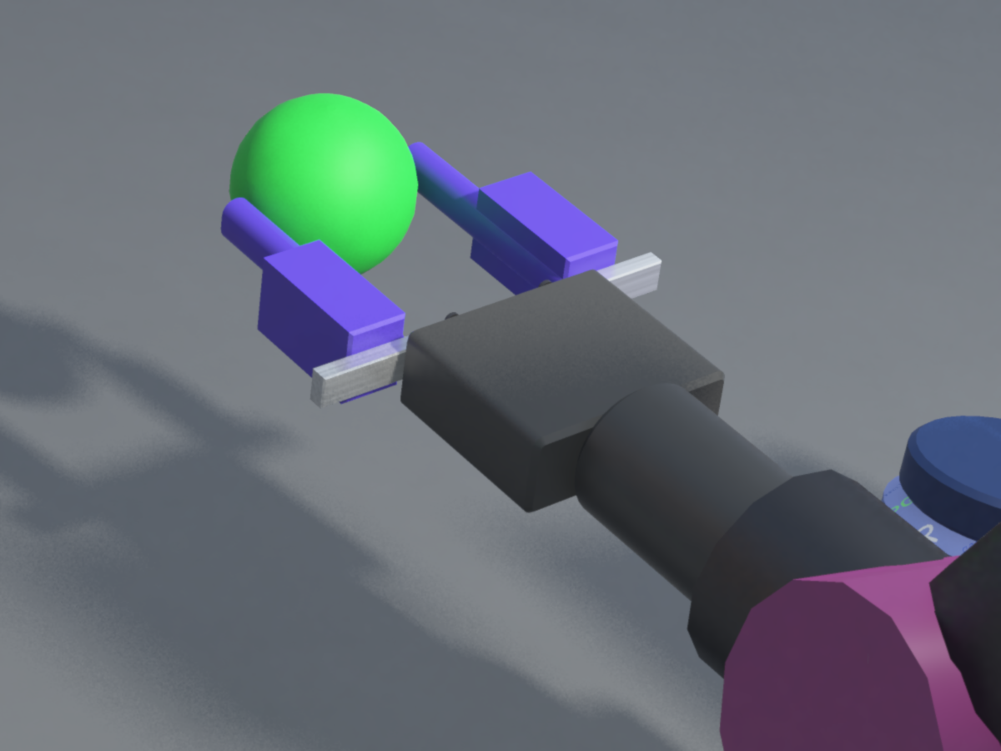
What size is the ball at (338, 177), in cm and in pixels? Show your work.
Real span: about 5.5 cm
Endpoints: (255, 123), (409, 224)
Apparent span = sqrt((409 - 255)^2 + (224 - 123)^2) = 184 px
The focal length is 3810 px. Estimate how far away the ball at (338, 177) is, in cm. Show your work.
Distance = focal length * real span / apparent span = 3810 * 5.5 / 184 = 113.9 cm
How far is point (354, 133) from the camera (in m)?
1.130
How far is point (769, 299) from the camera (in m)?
1.508
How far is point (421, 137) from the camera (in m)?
1.603
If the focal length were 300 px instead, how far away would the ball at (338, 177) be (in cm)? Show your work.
Distance = focal length * real span / apparent span = 300 * 5.5 / 184 = 9.0 cm
